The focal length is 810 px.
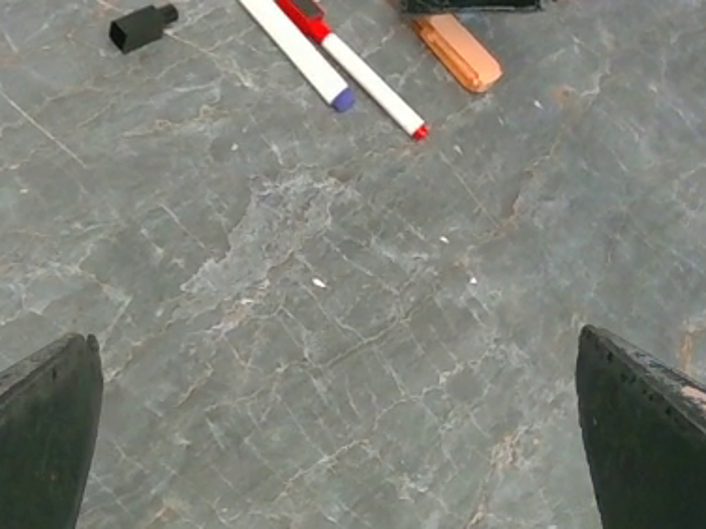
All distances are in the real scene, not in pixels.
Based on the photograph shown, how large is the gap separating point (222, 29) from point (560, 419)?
24.8 centimetres

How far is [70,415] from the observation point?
5.14 inches

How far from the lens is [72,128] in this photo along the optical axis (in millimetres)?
344

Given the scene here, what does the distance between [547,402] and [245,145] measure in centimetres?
18.3

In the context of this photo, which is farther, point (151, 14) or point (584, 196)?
point (584, 196)

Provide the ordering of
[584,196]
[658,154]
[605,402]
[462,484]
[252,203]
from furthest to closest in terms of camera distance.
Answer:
[658,154]
[584,196]
[252,203]
[462,484]
[605,402]

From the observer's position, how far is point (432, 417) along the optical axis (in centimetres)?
34.9

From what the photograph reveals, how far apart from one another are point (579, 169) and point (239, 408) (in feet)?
0.801

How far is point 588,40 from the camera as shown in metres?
0.512

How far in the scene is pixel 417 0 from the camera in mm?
407

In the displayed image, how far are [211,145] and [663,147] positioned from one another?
0.283m

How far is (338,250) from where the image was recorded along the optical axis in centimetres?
36.8

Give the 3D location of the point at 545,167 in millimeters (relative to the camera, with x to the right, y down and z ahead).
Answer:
(105, -53, 444)

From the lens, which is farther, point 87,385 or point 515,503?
point 515,503

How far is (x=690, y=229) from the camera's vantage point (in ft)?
1.534

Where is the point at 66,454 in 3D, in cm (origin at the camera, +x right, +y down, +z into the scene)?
(-4.5, 3.0, 12.8)

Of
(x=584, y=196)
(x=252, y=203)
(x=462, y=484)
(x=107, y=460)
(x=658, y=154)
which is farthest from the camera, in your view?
(x=658, y=154)

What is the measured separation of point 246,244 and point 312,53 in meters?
0.112

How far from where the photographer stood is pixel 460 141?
1.406 feet

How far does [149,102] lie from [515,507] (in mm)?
239

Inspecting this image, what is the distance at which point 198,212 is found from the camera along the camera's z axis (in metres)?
0.349

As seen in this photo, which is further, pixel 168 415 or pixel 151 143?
pixel 151 143

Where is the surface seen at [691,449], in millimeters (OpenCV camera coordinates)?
(41, 22, 99)
